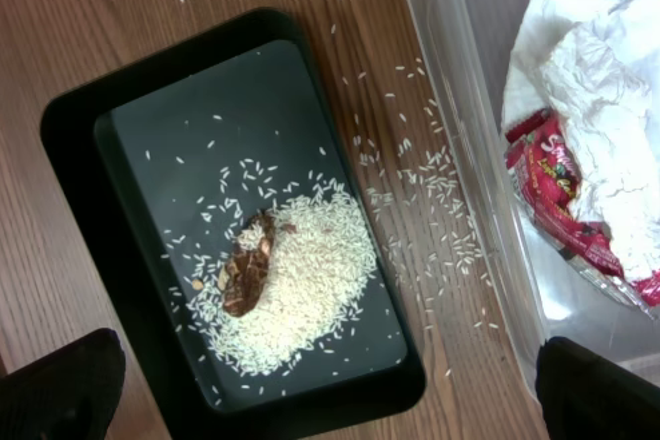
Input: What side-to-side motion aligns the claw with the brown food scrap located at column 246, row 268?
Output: Maybe 2.3 in to the left.
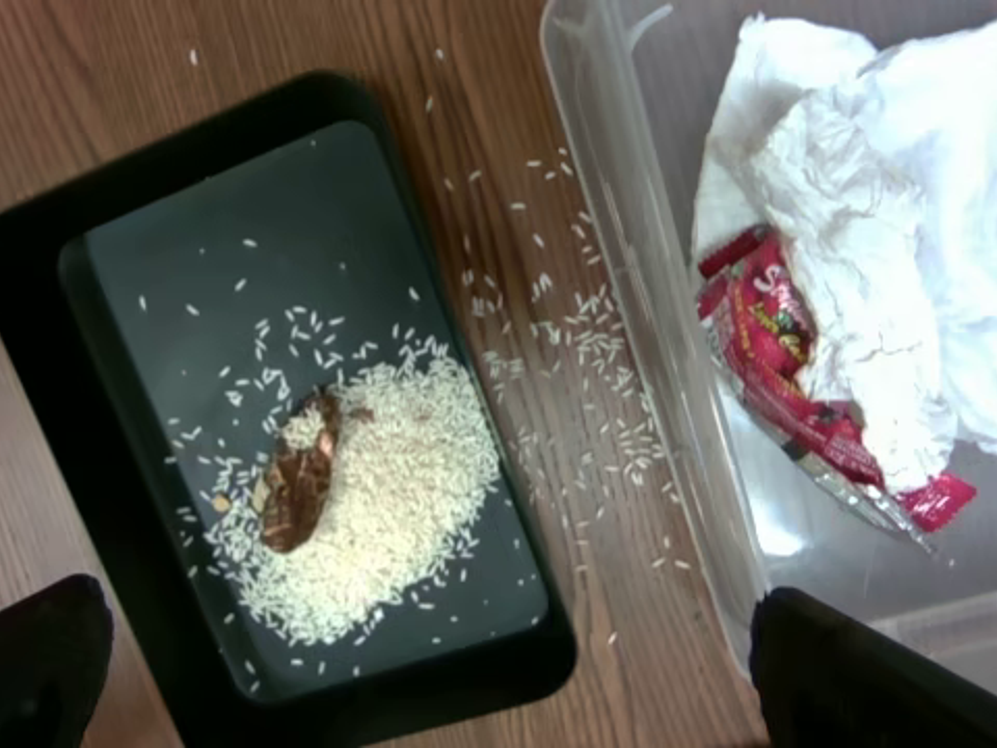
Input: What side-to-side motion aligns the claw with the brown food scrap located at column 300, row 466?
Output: Maybe 2.3 in to the left.
